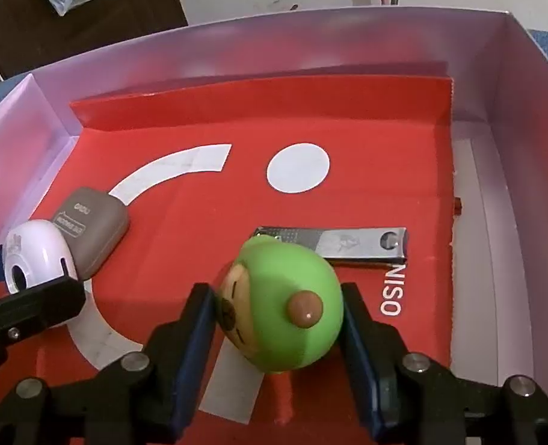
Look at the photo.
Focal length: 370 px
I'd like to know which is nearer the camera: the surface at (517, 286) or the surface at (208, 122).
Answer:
Looks like the surface at (517, 286).
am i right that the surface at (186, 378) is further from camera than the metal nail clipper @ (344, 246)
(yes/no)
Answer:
no
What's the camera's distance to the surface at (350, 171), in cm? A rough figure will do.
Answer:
Looks like 17 centimeters.
